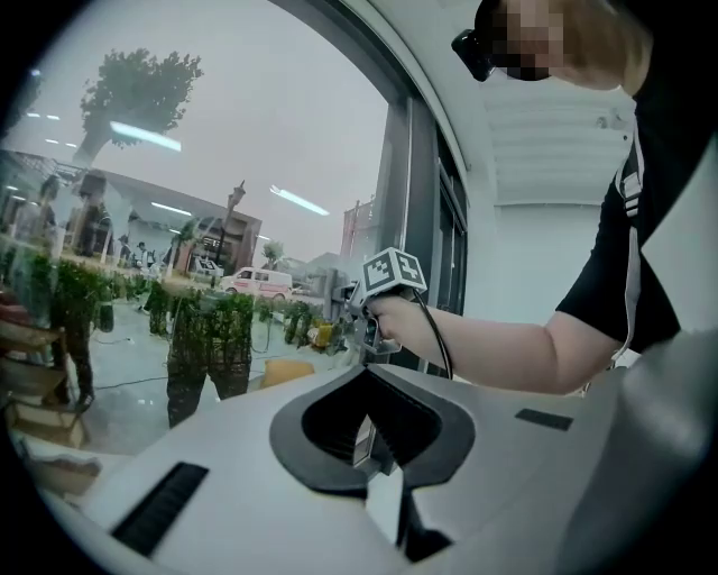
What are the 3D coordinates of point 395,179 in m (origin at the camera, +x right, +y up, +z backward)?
(0.164, 0.504, -0.724)

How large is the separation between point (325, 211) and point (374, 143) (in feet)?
1.673

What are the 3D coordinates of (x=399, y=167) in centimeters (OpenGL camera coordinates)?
(18.9, 57.0, -72.1)

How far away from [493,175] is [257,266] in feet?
7.771

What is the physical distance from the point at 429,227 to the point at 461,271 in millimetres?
915

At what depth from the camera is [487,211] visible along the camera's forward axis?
124.9 centimetres

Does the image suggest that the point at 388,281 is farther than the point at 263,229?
No

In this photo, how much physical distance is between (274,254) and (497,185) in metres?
2.640

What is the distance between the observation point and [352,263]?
2.224 ft

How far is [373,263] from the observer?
0.910 feet

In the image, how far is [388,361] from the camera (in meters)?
0.613

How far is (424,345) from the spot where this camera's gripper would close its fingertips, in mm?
148

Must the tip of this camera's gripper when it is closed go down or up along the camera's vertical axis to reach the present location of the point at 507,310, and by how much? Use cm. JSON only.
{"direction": "down", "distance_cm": 28.3}

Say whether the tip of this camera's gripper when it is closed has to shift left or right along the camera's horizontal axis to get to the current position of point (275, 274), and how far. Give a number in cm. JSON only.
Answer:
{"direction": "left", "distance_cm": 27.5}

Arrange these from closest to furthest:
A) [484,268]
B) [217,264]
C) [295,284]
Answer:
[217,264], [295,284], [484,268]

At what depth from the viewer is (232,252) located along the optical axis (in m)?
0.410

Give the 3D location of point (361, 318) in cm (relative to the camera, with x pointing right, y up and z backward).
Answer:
(0.1, -5.8, -28.7)

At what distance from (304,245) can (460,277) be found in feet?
4.132

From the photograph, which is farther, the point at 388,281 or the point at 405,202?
the point at 405,202

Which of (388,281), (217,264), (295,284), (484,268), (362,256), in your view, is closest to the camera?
(388,281)

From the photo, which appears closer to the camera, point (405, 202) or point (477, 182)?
point (405, 202)

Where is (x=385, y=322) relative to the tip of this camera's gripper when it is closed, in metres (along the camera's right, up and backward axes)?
(0.031, -0.008, -0.157)

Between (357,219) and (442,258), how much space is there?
2.220ft

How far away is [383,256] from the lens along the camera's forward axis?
0.268 meters

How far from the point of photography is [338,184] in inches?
24.85

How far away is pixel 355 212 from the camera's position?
688mm

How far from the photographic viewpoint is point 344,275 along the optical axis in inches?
15.20
